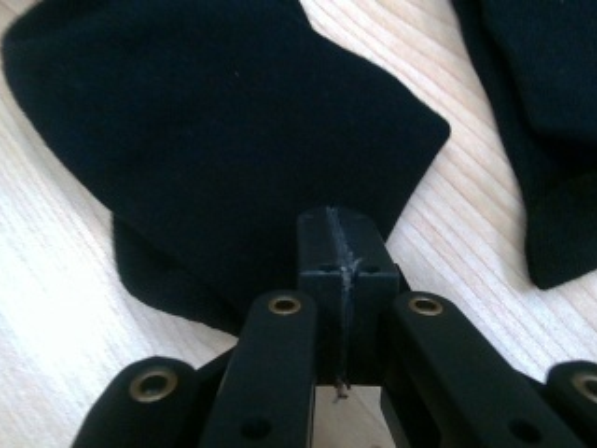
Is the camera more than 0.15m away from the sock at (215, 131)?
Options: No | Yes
No
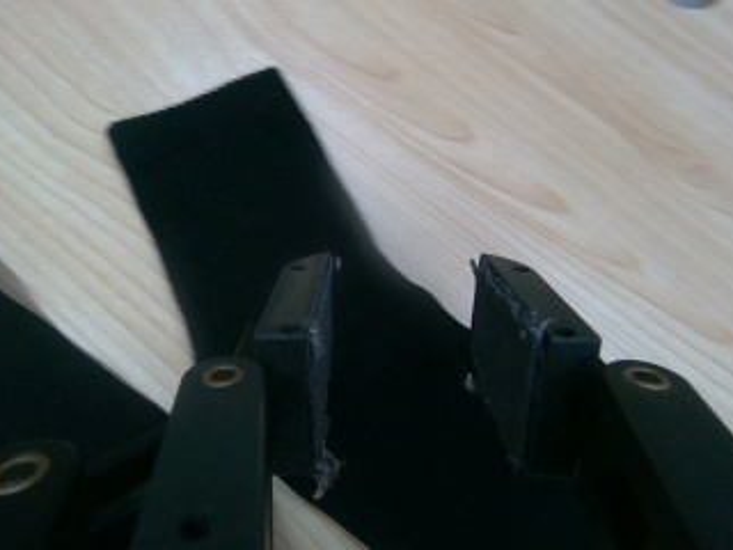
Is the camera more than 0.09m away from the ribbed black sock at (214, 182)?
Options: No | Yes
Yes
